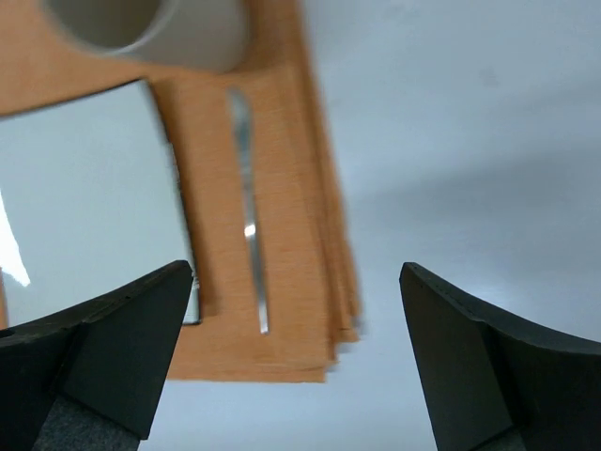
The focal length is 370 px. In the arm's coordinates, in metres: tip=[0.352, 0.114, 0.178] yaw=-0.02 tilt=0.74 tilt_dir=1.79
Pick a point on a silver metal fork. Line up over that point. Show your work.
Silver metal fork: pixel (240, 108)
Where the gripper would land: (345, 216)
Gap right in the picture ≈ -0.086 m
Gap up in the picture ≈ 0.088 m
Picture right, in the arm's axes = (cos(yaw), sin(yaw)) = (cos(-0.02), sin(-0.02)) = (1.000, -0.020)
Picture up, in the arm's axes = (-sin(yaw), cos(yaw)) = (0.020, 1.000)
Move = gap right · picture right + gap up · picture up = -0.086 · (1.000, -0.020) + 0.088 · (0.020, 1.000) = (-0.084, 0.090) m
Target = tip + move = (0.352, 0.114) + (-0.084, 0.090) = (0.268, 0.204) m
Distance to move = √((-0.084)² + 0.090²) = 0.123 m
Lined up before the move (within 0.02 m)? 0.123 ≥ 0.02, so no
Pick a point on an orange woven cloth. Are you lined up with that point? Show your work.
Orange woven cloth: pixel (310, 274)
Where the gripper would land: (345, 216)
Gap right in the picture ≈ -0.026 m
Gap up in the picture ≈ -0.048 m
Picture right, in the arm's axes = (cos(yaw), sin(yaw)) = (cos(-0.02), sin(-0.02)) = (1.000, -0.020)
Picture up, in the arm's axes = (-sin(yaw), cos(yaw)) = (0.020, 1.000)
Move = gap right · picture right + gap up · picture up = -0.026 · (1.000, -0.020) + (-0.048) · (0.020, 1.000) = (-0.027, -0.047) m
Target = tip + move = (0.352, 0.114) + (-0.027, -0.047) = (0.325, 0.067) m
Distance to move = √((-0.027)² + (-0.047)²) = 0.054 m
Lined up (within 0.02 m)? 0.054 ≥ 0.02, so no
